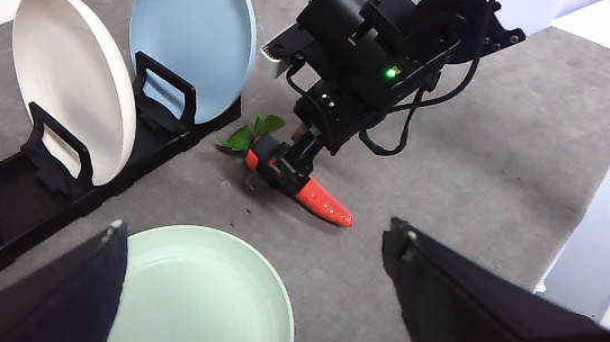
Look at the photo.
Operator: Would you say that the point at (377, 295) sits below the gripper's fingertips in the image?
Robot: yep
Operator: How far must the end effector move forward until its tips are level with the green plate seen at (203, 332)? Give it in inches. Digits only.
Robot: 9.4
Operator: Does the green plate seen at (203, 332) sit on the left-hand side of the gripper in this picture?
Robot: yep
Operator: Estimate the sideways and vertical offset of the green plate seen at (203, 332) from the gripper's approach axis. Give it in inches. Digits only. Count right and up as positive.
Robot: (-1.9, -9.5)
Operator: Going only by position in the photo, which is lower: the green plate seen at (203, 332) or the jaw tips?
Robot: the green plate seen at (203, 332)
